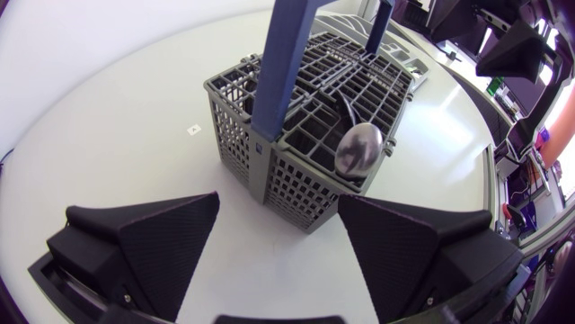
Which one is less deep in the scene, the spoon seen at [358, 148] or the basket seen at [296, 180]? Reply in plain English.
Closer: the spoon
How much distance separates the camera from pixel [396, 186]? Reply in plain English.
Maybe 26.0 cm.
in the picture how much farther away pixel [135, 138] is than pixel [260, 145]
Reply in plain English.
Pixel [135, 138] sits 11.2 cm further back.
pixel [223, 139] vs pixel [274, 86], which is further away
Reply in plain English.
Pixel [223, 139] is further away.
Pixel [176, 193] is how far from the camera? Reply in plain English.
I'd estimate 21.4 cm.
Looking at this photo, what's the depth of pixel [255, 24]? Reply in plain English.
About 54.0 cm from the camera.
